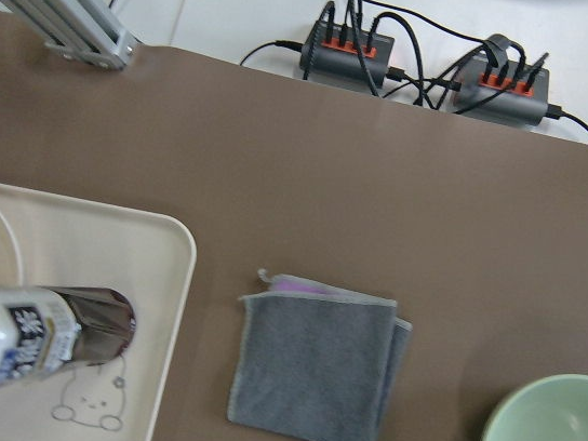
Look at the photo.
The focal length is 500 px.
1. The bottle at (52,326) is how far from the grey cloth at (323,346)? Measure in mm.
About 198 mm
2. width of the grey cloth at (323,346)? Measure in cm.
About 12.8 cm
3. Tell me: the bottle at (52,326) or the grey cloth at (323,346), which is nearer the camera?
The bottle
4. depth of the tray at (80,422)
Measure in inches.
About 16.1 in
